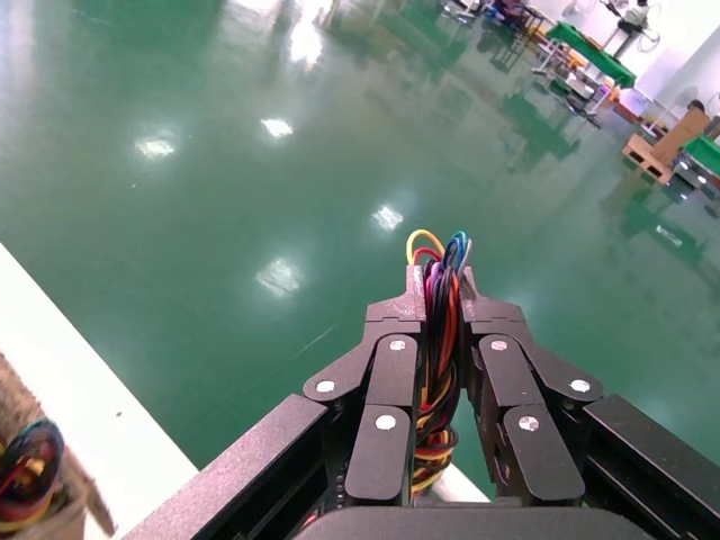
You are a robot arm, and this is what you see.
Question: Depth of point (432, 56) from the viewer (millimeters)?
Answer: Approx. 3885 millimeters.

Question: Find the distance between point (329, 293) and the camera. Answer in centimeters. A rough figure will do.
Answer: Approx. 172 centimeters.

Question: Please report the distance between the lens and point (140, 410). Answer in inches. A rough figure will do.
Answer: Approx. 23 inches.

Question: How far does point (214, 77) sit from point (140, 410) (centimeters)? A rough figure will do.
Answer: Approx. 211 centimeters.

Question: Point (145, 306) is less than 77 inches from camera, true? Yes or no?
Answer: Yes.

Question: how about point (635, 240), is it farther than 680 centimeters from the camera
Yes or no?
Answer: No.

